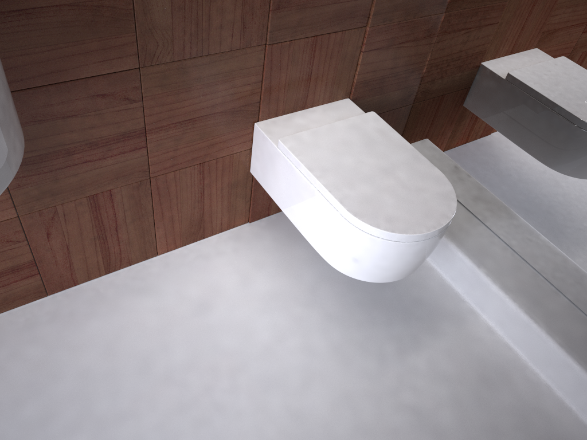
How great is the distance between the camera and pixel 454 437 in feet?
4.18

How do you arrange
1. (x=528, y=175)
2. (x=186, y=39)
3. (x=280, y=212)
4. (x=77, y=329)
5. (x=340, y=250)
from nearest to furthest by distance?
1. (x=186, y=39)
2. (x=340, y=250)
3. (x=77, y=329)
4. (x=528, y=175)
5. (x=280, y=212)

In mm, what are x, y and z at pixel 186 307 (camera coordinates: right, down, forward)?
(-301, 248, 1432)

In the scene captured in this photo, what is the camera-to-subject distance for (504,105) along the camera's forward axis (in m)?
1.44

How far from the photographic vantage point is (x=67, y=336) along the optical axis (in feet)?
4.35

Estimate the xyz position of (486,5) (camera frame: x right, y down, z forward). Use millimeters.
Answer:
(526, -585, 1385)

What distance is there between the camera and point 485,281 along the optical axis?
1.50 metres

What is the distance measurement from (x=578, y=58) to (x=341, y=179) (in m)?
0.64

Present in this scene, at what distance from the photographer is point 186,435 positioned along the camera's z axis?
1.19 metres

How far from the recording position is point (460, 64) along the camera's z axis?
4.98 feet

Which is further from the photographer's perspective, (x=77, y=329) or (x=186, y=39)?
(x=77, y=329)

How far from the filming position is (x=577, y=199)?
1.34 meters

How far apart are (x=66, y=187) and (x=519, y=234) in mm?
1268

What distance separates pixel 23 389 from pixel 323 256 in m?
0.79

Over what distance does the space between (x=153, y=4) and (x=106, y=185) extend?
1.50 ft

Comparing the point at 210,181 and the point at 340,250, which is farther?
the point at 210,181

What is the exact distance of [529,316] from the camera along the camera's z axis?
4.63 feet

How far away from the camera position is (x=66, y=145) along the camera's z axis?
1117mm

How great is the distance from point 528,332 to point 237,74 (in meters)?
1.06

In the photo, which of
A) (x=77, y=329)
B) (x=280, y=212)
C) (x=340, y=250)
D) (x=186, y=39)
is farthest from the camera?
(x=280, y=212)

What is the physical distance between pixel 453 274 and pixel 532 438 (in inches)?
19.8

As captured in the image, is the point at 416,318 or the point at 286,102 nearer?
the point at 286,102

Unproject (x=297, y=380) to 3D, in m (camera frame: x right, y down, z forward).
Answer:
(0.01, 0.42, 1.33)
